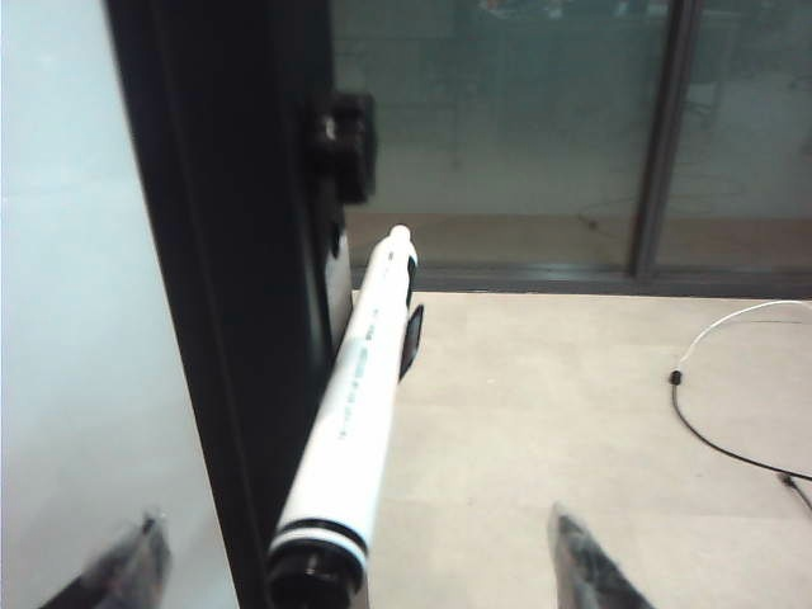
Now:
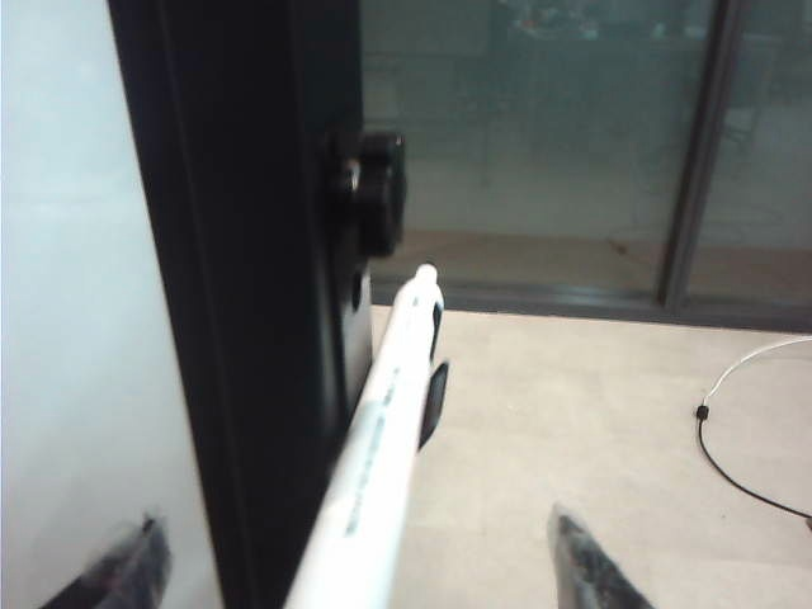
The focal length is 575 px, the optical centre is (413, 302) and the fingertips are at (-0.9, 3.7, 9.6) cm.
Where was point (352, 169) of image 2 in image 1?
[326, 123]
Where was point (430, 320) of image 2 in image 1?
[405, 271]
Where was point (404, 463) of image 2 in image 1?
[391, 388]
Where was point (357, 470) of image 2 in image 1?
[345, 390]
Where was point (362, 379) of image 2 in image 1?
[344, 323]
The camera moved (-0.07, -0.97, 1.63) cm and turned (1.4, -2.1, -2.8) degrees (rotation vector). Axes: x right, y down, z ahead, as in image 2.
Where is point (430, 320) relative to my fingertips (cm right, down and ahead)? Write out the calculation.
Same point in image 1: (405, 271)
Lens distortion: small
Without the rotation = (405, 271) rotated by (-1.4, 2.1, 2.8) degrees = (427, 285)
Shift in y = 285 - 320 = -35 px
Pixels from centre = 285 - 302 = -17 px
Depth = (focal length * move down - pixels from centre * move ahead) / shift = (575 * (-0.97) - (-17) * 1.63) / (-35) = (-557.75 - (-27.71)) / (-35) = -530.04 / (-35) = 15.1 cm
Right of the camera = (x - centre x) * depth / focal length = (430 - 413) * 15.1 / 575 = 0.4 cm
Down from the camera = (y - centre y) * depth / focal length = (320 - 302) * 15.1 / 575 = 0.5 cm
From the fingertips = (right, down, depth) - fingertips = (0.4, 0.5, 15.1) - (-0.9, 3.7, 9.6) = (1.3, -3.2, 5.5) cm
Between the fingers? no
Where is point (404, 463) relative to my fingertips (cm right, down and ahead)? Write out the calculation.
Same point in image 1: (391, 388)
Lens distortion: small
Without the rotation = (391, 388) rotated by (-1.4, 2.1, 2.8) degrees = (408, 402)
Shift in y = 402 - 463 = -61 px
Pixels from centre = 402 - 302 = 100 px
Depth = (focal length * move down - pixels from centre * move ahead) / shift = (575 * (-0.97) - 100 * 1.63) / (-61) = (-557.75 - 163) / (-61) = -720.75 / (-61) = 11.8 cm
Right of the camera = (x - centre x) * depth / focal length = (404 - 413) * 11.8 / 575 = -0.2 cm
Down from the camera = (y - centre y) * depth / focal length = (463 - 302) * 11.8 / 575 = 3.3 cm
From the fingertips = (right, down, depth) - fingertips = (-0.2, 3.3, 11.8) - (-0.9, 3.7, 9.6) = (0.7, -0.4, 2.2) cm
Between the fingers? no
